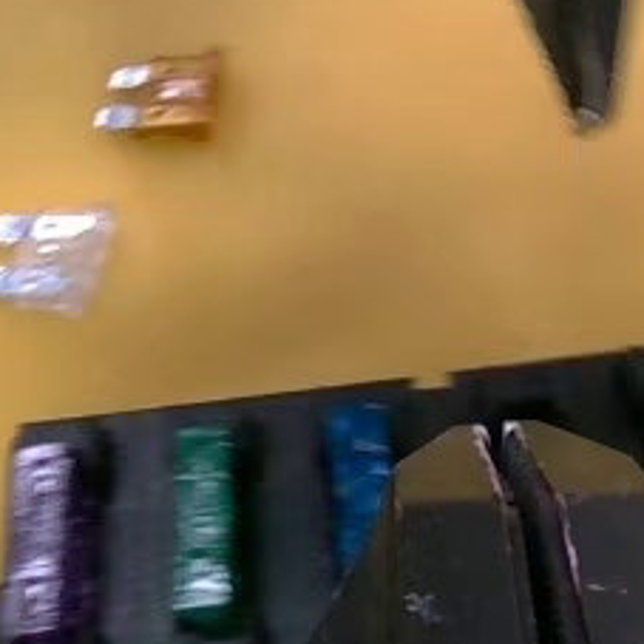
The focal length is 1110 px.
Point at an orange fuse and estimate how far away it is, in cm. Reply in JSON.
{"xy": [163, 92], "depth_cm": 17.3}
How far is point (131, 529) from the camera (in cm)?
11.4
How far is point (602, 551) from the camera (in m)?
0.071
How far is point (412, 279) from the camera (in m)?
0.153
